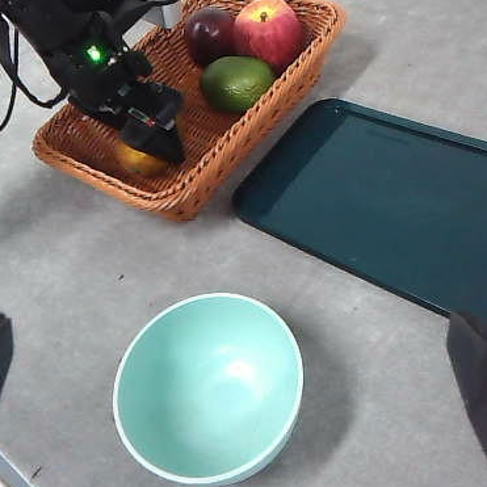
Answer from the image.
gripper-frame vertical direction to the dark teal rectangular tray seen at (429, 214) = down
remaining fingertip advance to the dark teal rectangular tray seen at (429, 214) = 0.322m
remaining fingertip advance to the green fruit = 0.443m
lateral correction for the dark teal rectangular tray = right
